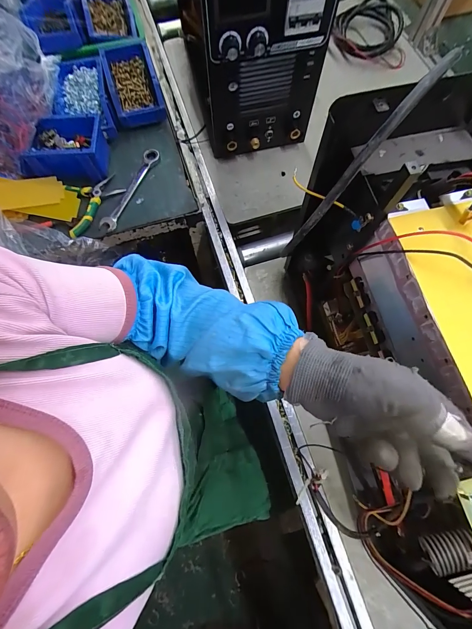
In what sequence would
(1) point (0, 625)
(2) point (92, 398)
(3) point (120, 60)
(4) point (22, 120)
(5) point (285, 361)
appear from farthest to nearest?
(3) point (120, 60), (4) point (22, 120), (5) point (285, 361), (2) point (92, 398), (1) point (0, 625)

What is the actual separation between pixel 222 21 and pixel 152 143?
0.275 metres

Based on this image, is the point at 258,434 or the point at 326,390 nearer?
the point at 326,390

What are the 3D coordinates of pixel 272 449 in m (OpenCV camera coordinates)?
(0.133, 0.487, 1.032)

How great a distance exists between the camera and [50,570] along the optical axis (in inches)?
6.34

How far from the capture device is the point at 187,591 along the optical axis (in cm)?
96.3

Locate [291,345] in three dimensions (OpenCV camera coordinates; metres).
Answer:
(0.048, 0.027, 0.250)

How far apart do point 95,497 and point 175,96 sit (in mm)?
836

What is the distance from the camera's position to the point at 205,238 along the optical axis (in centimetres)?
64.0

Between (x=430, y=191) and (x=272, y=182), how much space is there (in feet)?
1.243

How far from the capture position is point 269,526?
0.947 meters

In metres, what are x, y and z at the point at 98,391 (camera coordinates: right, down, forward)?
(-0.106, 0.060, 0.221)

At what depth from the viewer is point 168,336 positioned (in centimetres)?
29.6

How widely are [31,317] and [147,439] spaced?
0.427 feet

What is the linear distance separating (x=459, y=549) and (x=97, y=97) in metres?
0.902

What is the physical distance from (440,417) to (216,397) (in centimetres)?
46.9

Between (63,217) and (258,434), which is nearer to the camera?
(63,217)

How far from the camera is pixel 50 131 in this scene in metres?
0.558

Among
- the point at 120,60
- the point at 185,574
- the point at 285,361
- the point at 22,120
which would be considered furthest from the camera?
the point at 185,574

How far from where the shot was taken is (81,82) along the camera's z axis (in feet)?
1.947

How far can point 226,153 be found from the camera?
623 mm

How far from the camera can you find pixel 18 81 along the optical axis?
21.28 inches

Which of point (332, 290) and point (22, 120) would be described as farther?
point (22, 120)
